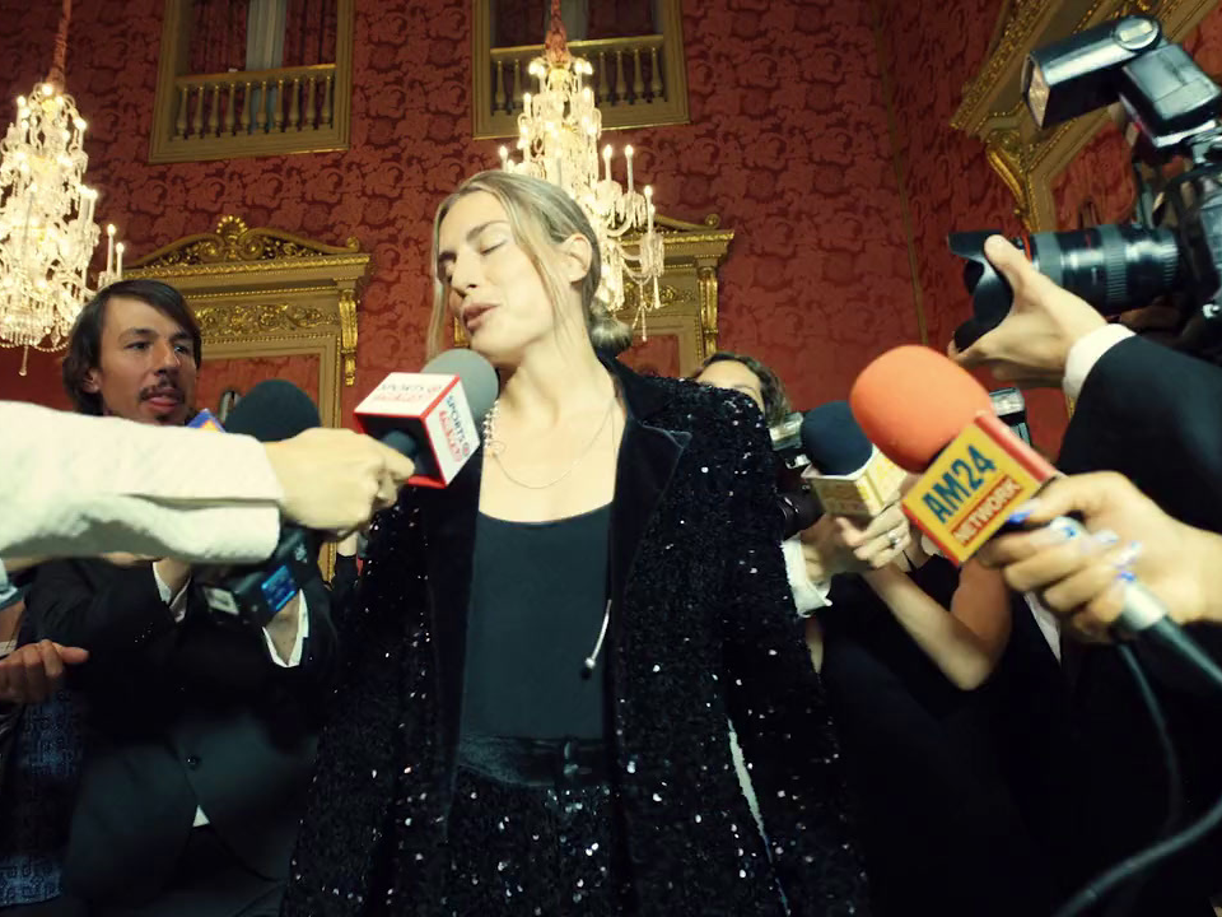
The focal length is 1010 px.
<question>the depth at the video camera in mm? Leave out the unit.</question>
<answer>667</answer>
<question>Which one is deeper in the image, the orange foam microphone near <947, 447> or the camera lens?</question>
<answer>camera lens</answer>
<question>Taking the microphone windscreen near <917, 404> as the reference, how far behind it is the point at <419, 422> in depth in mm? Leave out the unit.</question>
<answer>110</answer>
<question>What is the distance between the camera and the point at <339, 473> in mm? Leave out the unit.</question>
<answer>640</answer>
